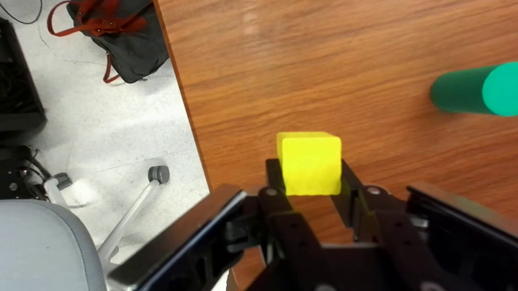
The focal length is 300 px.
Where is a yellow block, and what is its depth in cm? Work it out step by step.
Pixel: (308, 150)
Edge pixels: (280, 164), (340, 163)
Apparent size = sqrt((340 - 280)^2 + (164 - 163)^2) = 60 px
True size ≈ 3.1 cm
Distance from the camera = focal length * true size / apparent size = 300 * 3.1 / 60 = 15.5 cm
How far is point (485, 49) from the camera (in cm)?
22.0
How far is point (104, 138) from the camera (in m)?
1.08
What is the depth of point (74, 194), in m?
1.13
